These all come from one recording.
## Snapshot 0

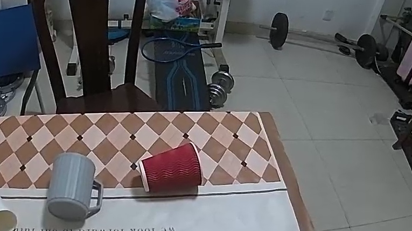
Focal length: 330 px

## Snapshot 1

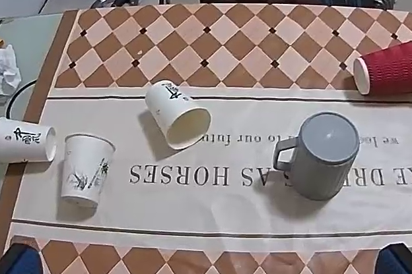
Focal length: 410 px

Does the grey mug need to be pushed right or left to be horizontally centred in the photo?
left

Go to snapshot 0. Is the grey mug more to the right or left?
left

